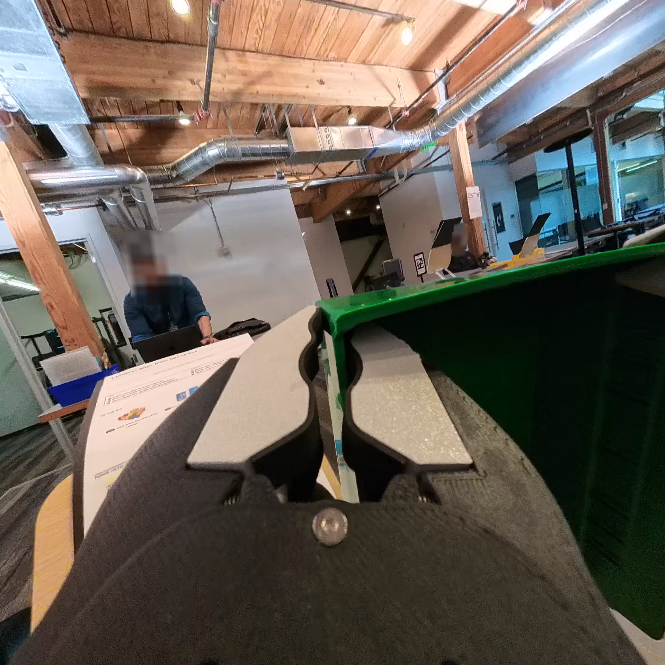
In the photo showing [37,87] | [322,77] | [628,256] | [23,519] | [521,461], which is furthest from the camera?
[322,77]

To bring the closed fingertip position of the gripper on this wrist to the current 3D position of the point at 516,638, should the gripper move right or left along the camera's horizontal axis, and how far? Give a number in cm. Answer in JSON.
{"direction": "right", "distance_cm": 2.5}

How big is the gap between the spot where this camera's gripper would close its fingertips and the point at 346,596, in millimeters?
113

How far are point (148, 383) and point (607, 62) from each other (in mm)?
4699

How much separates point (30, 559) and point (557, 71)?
634.0cm

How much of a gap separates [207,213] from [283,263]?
1.355m

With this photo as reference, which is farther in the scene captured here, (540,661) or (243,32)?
(243,32)

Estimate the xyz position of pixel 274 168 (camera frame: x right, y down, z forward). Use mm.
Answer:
(-931, -2616, 4451)

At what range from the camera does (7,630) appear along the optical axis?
125.3 cm

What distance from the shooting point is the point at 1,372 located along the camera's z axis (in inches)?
136.02

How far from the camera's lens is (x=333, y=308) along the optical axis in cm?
11.5

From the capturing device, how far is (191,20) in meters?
2.246

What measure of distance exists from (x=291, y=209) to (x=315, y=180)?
631 mm

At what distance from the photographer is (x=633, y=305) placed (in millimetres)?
164

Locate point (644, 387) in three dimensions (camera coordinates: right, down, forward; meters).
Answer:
(0.183, 0.033, 0.164)

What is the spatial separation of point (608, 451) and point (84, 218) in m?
4.384

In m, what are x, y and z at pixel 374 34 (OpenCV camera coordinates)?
(0.440, -3.084, 2.891)

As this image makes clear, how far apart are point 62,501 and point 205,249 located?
176.63 inches

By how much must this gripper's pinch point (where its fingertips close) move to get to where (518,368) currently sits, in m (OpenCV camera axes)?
(0.141, 0.038, 0.069)

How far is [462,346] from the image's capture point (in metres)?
0.199

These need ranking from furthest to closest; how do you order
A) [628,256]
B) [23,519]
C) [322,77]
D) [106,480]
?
[322,77] → [23,519] → [106,480] → [628,256]

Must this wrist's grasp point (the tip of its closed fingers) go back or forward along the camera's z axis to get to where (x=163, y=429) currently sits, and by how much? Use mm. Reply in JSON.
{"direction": "back", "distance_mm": 73}

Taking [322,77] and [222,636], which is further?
[322,77]

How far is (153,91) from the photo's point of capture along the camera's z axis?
2345 millimetres

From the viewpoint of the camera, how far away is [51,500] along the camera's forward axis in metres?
0.348

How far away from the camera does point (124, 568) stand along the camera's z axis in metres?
0.045

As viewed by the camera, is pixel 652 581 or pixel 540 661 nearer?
pixel 540 661
